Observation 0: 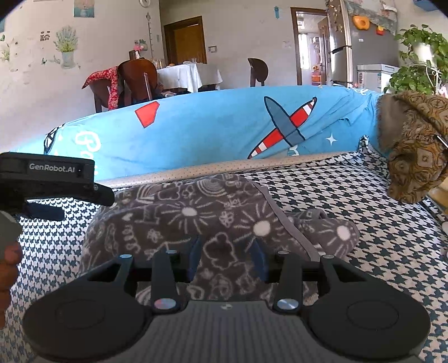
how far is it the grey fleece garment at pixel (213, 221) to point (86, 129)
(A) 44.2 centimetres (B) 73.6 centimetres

(A) 44.2 centimetres

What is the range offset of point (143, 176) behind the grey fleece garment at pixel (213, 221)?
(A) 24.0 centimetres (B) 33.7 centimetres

(A) 24.0 centimetres

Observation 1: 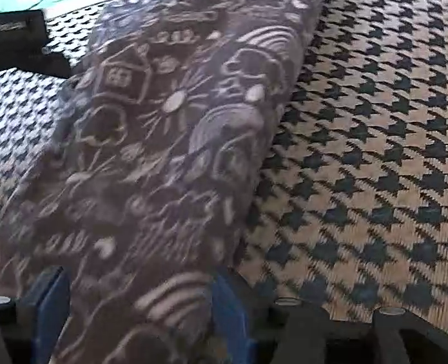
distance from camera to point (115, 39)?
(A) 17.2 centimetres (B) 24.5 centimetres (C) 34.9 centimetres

(C) 34.9 centimetres

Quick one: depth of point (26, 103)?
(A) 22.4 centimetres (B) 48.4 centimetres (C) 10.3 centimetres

(B) 48.4 centimetres

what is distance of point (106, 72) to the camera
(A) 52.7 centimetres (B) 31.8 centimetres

(B) 31.8 centimetres

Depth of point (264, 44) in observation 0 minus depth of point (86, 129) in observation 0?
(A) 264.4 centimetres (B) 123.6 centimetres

(A) 264.4 centimetres

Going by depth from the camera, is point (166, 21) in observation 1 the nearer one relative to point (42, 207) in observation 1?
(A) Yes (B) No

(B) No

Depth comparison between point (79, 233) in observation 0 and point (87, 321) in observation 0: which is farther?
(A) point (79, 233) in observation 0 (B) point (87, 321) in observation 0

(A) point (79, 233) in observation 0

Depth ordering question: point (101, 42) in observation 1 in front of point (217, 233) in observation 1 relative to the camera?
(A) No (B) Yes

(A) No

